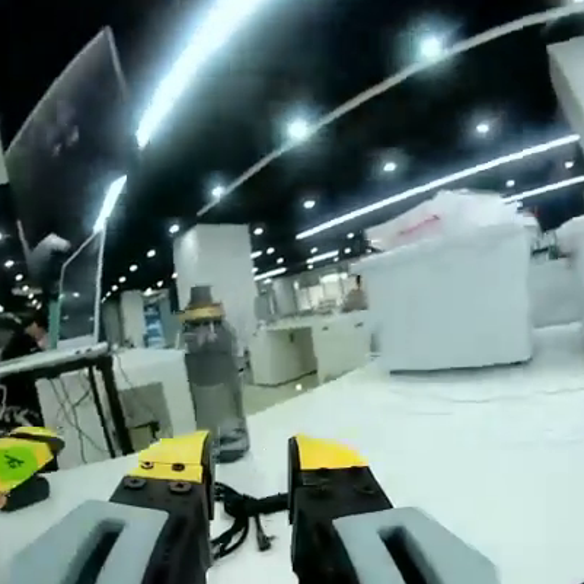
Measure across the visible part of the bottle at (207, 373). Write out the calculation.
Real size ≈ 7.1 cm
Edge pixels: (188, 376), (239, 369)
Size in pixels = √((239 - 188)² + (376 - 369)²) = 51 px
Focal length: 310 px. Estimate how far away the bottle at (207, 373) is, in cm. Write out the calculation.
Distance = focal length · real size / size in pixels = 310 · 7.1 / 51 = 43.2 cm
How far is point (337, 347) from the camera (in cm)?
292.6
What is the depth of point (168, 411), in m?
1.874
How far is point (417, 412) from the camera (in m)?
0.410
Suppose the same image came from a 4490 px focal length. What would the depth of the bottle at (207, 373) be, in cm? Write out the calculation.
Distance = focal length · real size / size in pixels = 4490 · 7.1 / 51 = 625.1 cm
